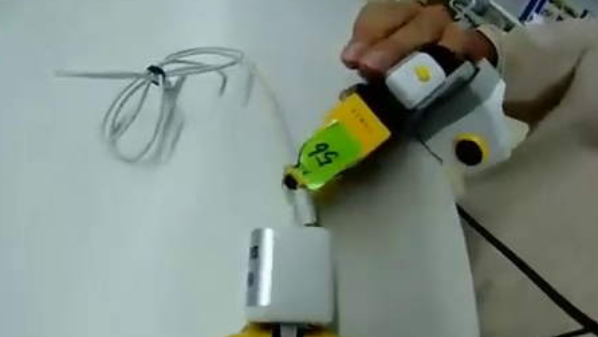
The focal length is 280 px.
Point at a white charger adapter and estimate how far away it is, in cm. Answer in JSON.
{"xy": [291, 271], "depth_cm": 10.9}
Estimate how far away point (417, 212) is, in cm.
17.9
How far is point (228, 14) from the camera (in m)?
0.284
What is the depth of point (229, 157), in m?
0.177
